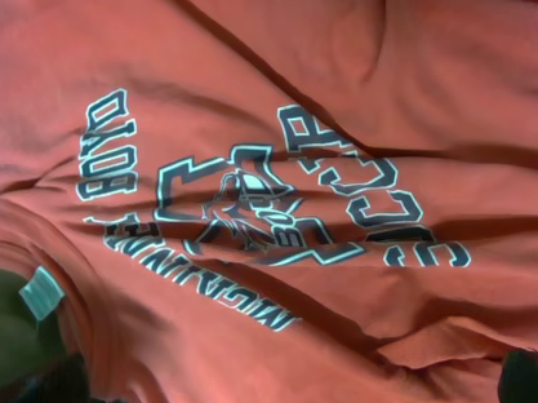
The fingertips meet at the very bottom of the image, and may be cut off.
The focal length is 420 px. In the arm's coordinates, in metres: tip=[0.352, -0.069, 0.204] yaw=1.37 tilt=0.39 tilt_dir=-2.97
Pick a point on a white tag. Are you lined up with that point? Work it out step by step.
White tag: pixel (43, 295)
Going straight down, the gripper lands at: (334, 259)
Gap right in the image: about -0.242 m
Gap up in the image: about -0.038 m
Image right, in the arm's axes = (cos(yaw), sin(yaw)) = (cos(1.37), sin(1.37)) = (0.199, 0.980)
Image up, in the arm's axes = (-sin(yaw), cos(yaw)) = (-0.980, 0.199)
Move = gap right * image right + gap up * image up = -0.242 * (0.199, 0.980) + (-0.038) * (-0.980, 0.199) = (-0.011, -0.245) m
Goal = tip + move = (0.352, -0.069) + (-0.011, -0.245) = (0.341, -0.314) m
Length of the move = sqrt((-0.011)^2 + (-0.245)^2) = 0.245 m
Lined up (within 0.02 m)? 0.245 >= 0.02, so no
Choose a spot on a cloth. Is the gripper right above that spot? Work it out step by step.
Cloth: pixel (338, 194)
Going straight down, the gripper lands at: (334, 259)
Gap right in the image: about 0.002 m
Gap up in the image: about 0.046 m
Image right, in the arm's axes = (cos(yaw), sin(yaw)) = (cos(1.37), sin(1.37)) = (0.199, 0.980)
Image up, in the arm's axes = (-sin(yaw), cos(yaw)) = (-0.980, 0.199)
Move = gap right * image right + gap up * image up = 0.002 * (0.199, 0.980) + 0.046 * (-0.980, 0.199) = (-0.045, 0.011) m
Goal = tip + move = (0.352, -0.069) + (-0.045, 0.011) = (0.307, -0.058) m
Length of the move = sqrt((-0.045)^2 + 0.011^2) = 0.046 m
Lined up (within 0.02 m)? 0.046 >= 0.02, so no
